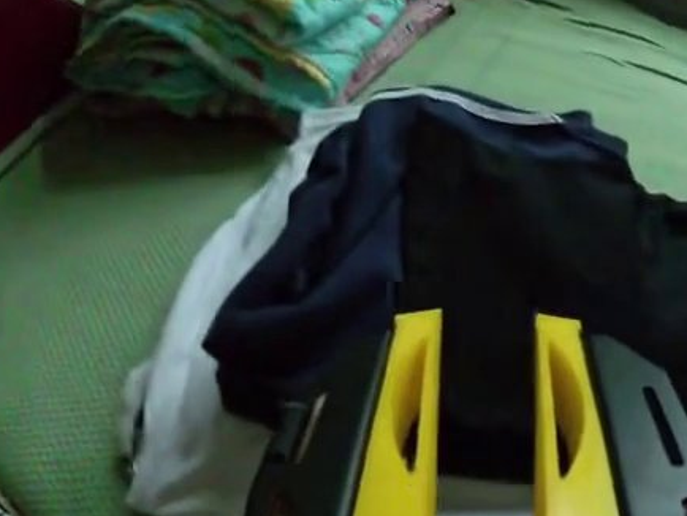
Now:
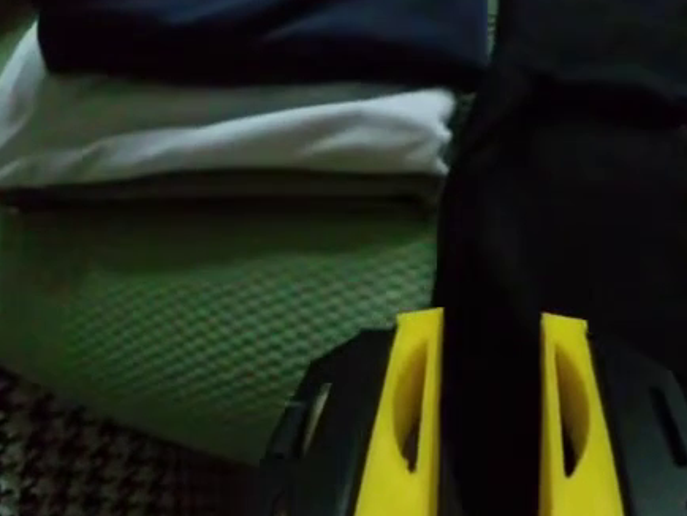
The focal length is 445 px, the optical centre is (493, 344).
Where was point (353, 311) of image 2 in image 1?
out of view
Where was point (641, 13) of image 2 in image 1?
out of view
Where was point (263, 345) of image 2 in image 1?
out of view
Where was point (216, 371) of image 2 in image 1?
out of view
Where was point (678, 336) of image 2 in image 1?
out of view
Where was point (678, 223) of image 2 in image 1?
out of view
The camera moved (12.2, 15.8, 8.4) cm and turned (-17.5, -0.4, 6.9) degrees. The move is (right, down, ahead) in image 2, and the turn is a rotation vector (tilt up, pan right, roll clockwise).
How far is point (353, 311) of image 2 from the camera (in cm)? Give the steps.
Match in image 1: out of view, so can't triangulate
Depth ≈ 23.8 cm
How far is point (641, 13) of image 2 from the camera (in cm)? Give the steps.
Match in image 1: out of view, so can't triangulate
Depth ≈ 30.5 cm
